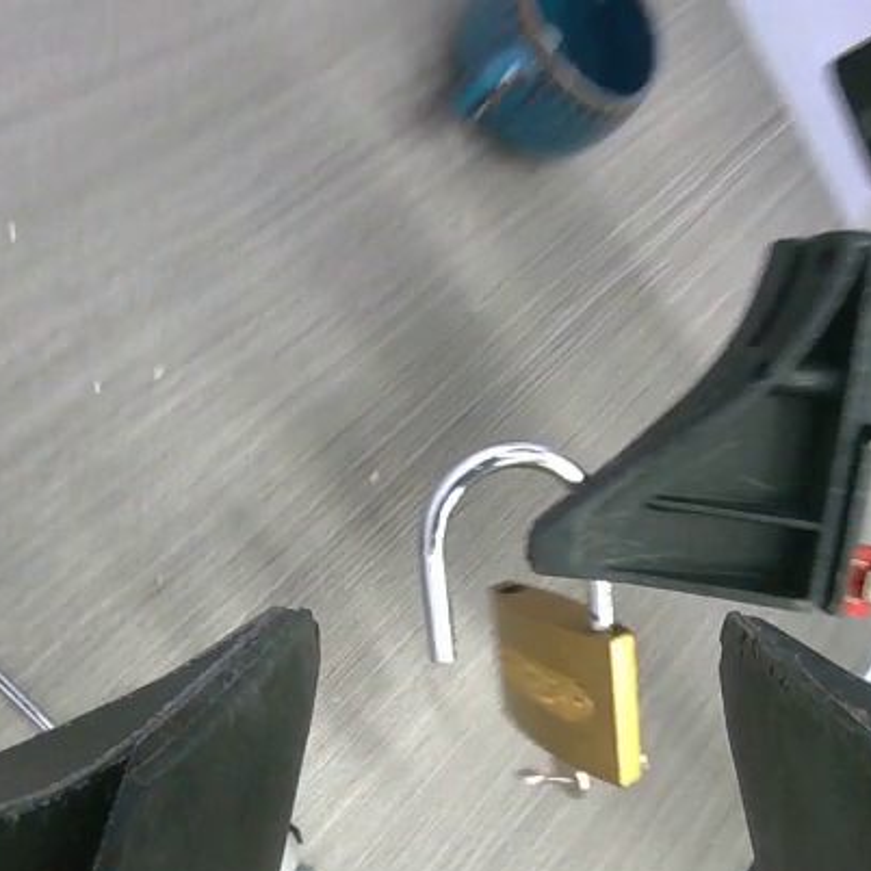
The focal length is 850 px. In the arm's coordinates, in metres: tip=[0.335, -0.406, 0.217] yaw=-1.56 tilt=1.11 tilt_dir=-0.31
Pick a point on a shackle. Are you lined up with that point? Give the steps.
Shackle: pixel (18, 698)
Going straight down, the gripper lands at: (227, 636)
Gap right in the picture ≈ -0.066 m
Gap up in the picture ≈ -0.020 m
Picture right, in the arm's axes = (cos(yaw), sin(yaw)) = (cos(-1.56), sin(-1.56)) = (0.011, -1.000)
Picture up, in the arm's axes = (-sin(yaw), cos(yaw)) = (1.000, 0.011)
Move = gap right × picture right + gap up × picture up = -0.066 × (0.011, -1.000) + (-0.020) × (1.000, 0.011) = (-0.021, 0.066) m
New position = tip + move = (0.335, -0.406) + (-0.021, 0.066) = (0.314, -0.340) m
Distance to move = √((-0.021)² + 0.066²) = 0.069 m
Lined up (within 0.02 m)? 0.069 ≥ 0.02, so no
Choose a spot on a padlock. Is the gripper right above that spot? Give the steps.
Padlock: pixel (570, 687)
Going straight down, the gripper lands at: (227, 636)
Gap right in the picture ≈ 0.078 m
Gap up in the picture ≈ -0.016 m
Picture right, in the arm's axes = (cos(yaw), sin(yaw)) = (cos(-1.56), sin(-1.56)) = (0.011, -1.000)
Picture up, in the arm's axes = (-sin(yaw), cos(yaw)) = (1.000, 0.011)
Move = gap right × picture right + gap up × picture up = 0.078 × (0.011, -1.000) + (-0.016) × (1.000, 0.011) = (-0.015, -0.078) m
New position = tip + move = (0.335, -0.406) + (-0.015, -0.078) = (0.320, -0.484) m
Distance to move = √((-0.015)² + (-0.078)²) = 0.079 m
Lined up (within 0.02 m)? 0.079 ≥ 0.02, so no
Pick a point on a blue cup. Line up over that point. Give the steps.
Blue cup: pixel (557, 70)
Going straight down, the gripper lands at: (227, 636)
Gap right in the picture ≈ 0.105 m
Gap up in the picture ≈ 0.234 m
Picture right, in the arm's axes = (cos(yaw), sin(yaw)) = (cos(-1.56), sin(-1.56)) = (0.011, -1.000)
Picture up, in the arm's axes = (-sin(yaw), cos(yaw)) = (1.000, 0.011)
Move = gap right × picture right + gap up × picture up = 0.105 × (0.011, -1.000) + 0.234 × (1.000, 0.011) = (0.235, -0.102) m
New position = tip + move = (0.335, -0.406) + (0.235, -0.102) = (0.570, -0.508) m
Distance to move = √(0.235² + (-0.102)²) = 0.256 m
Lined up before the move (within 0.02 m)? 0.256 ≥ 0.02, so no
